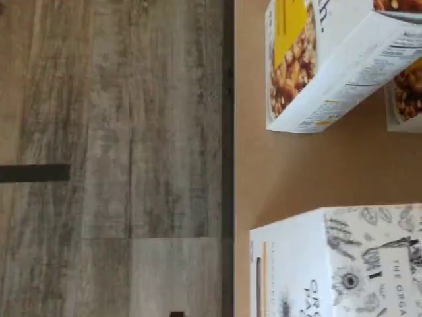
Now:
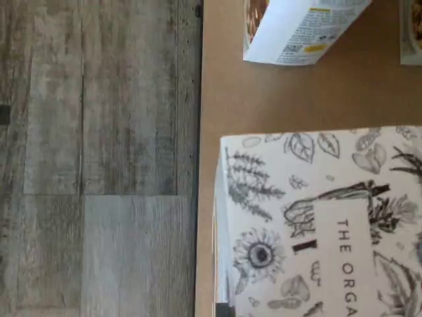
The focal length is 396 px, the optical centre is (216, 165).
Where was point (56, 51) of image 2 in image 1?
[108, 119]
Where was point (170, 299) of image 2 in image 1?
out of view
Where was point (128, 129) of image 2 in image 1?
[167, 182]
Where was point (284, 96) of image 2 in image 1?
[299, 157]
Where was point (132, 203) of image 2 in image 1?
[172, 244]
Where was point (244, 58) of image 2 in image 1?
[267, 128]
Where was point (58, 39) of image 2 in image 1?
[110, 109]
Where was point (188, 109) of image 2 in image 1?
[215, 165]
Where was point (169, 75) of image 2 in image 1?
[200, 138]
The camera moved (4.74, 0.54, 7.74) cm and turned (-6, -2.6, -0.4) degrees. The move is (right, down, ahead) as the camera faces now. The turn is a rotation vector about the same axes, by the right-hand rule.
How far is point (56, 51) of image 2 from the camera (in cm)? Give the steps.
Match in image 1: (108, 119)
Lens distortion: small
With the camera's turn undone = (108, 119) rotated by (6, 2.6, 0.4) degrees = (126, 76)
Disparity in x = 126 - 56 = 70 px
Pixels from centre = 126 - 216 = -90 px
Depth = (focal length · move right - pixels from centre · move ahead) / disparity = (396 · 4.74 - (-90) · 7.74) / 70 = (1877.04 - (-696.6)) / 70 = 2573.64 / 70 = 36.8 cm
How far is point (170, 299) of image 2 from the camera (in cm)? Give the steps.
Match in image 1: out of view, so can't triangulate
Depth ≈ 35.6 cm
